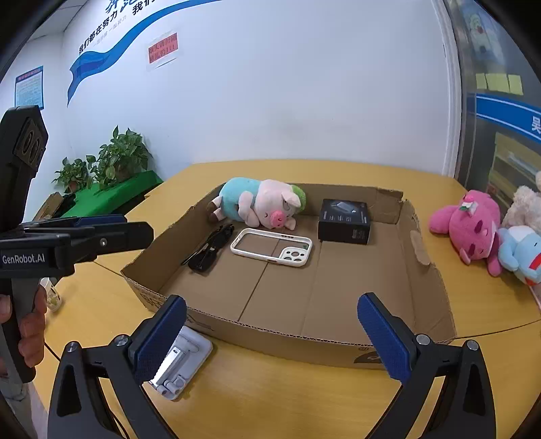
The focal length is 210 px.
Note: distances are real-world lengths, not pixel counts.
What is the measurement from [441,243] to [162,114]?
4.066 feet

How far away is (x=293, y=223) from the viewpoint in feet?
1.41

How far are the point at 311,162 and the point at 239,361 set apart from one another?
72.6 cm

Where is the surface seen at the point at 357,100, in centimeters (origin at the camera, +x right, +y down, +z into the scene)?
(31.0, -47.4, 58.9)

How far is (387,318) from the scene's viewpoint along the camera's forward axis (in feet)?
0.26

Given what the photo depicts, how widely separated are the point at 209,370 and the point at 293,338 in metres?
0.14

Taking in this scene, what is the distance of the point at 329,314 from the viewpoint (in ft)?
0.87

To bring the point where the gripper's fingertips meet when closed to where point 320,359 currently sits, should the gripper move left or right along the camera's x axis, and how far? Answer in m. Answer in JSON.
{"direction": "right", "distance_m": 0.053}

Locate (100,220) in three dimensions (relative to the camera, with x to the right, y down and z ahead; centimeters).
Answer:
(-18.2, -1.3, 16.6)

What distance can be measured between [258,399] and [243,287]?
0.591ft

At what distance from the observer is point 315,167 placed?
713 mm

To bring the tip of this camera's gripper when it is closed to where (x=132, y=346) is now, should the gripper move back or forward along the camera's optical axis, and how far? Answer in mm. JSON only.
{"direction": "back", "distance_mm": 70}

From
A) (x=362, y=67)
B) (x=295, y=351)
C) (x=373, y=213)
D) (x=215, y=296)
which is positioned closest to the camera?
(x=295, y=351)

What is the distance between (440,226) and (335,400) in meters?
0.39

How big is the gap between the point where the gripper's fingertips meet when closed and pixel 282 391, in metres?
0.16

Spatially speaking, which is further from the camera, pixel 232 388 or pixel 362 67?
pixel 362 67

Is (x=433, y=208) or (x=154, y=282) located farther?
(x=433, y=208)

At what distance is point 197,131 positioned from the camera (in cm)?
86.5

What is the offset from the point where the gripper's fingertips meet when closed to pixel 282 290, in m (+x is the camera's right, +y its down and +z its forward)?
(0.016, 0.054, 0.182)

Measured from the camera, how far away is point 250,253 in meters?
0.38

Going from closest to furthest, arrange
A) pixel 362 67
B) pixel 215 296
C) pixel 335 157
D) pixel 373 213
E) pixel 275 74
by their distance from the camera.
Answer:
pixel 215 296 < pixel 373 213 < pixel 362 67 < pixel 275 74 < pixel 335 157

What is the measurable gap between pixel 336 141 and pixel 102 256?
0.88 metres

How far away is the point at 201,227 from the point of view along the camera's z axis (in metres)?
0.43

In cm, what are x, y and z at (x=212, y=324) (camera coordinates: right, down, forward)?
(-6.6, 10.4, 21.0)

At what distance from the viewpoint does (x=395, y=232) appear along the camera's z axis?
379 millimetres

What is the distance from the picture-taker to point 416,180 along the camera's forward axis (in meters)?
0.57
